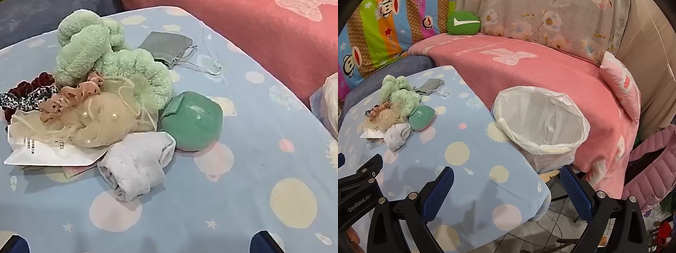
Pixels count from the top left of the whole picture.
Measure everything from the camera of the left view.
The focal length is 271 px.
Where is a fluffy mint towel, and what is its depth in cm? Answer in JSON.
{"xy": [110, 55], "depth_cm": 26.8}
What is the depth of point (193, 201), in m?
0.244
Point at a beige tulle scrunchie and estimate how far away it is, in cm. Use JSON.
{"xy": [102, 123], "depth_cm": 23.2}
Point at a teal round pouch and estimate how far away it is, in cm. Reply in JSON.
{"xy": [194, 125], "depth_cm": 26.2}
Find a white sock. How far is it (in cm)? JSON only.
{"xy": [137, 167], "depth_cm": 22.8}
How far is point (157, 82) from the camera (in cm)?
26.9
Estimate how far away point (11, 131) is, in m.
0.242
